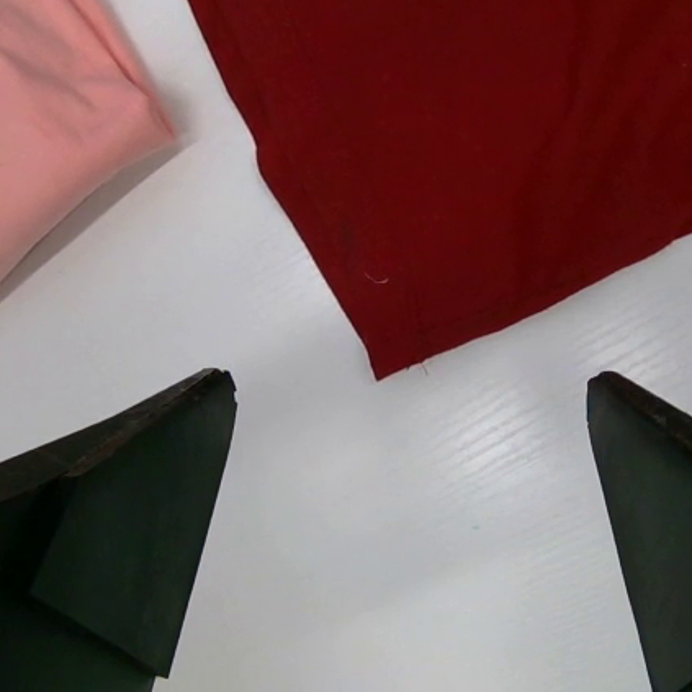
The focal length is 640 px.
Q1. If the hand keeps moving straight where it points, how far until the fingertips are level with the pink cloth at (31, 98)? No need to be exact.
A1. 13 centimeters

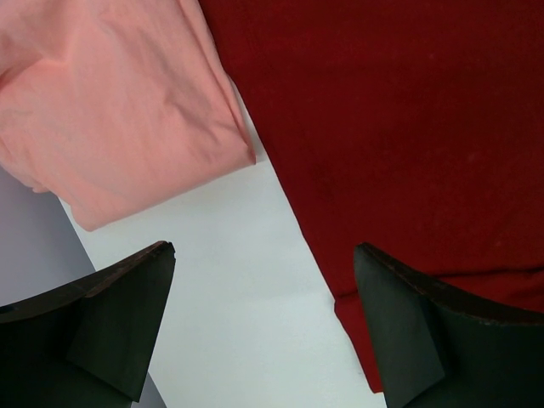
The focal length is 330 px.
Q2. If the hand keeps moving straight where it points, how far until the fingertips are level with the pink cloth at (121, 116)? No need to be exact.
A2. 13 centimeters

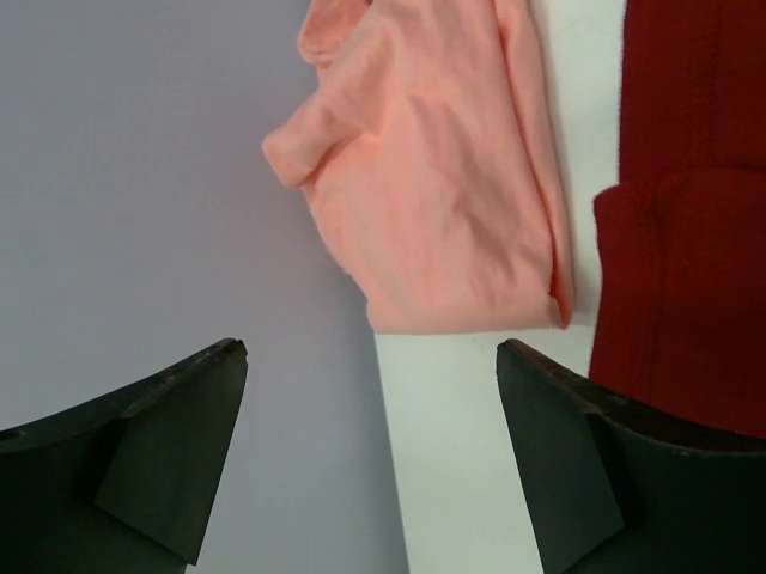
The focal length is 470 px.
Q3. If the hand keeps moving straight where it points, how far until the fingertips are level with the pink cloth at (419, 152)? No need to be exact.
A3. 13 centimeters

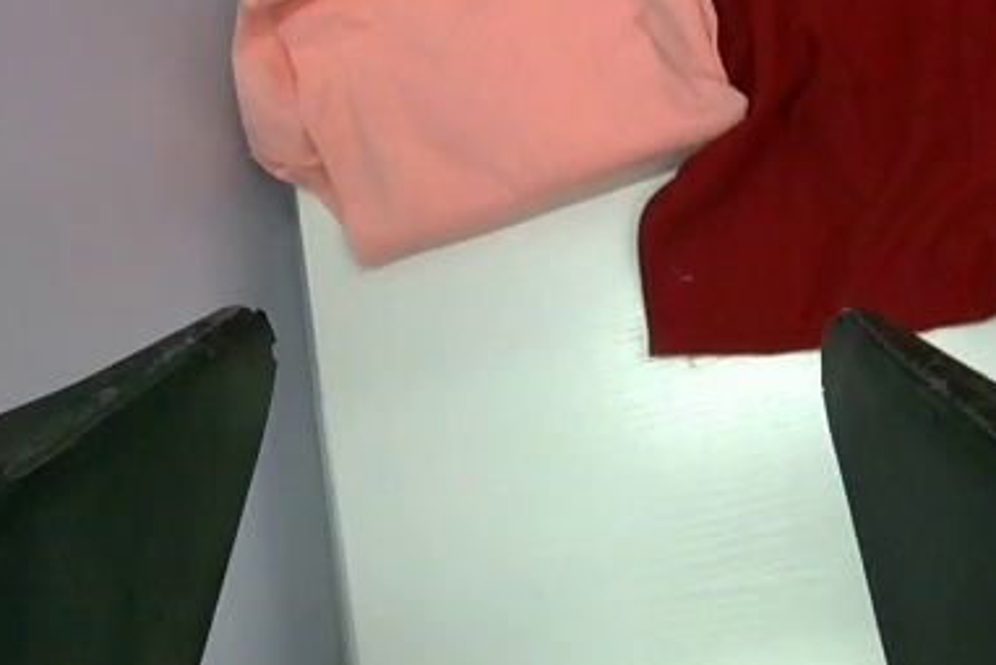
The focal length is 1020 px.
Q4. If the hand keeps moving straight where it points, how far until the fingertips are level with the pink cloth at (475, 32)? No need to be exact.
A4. 30 centimeters

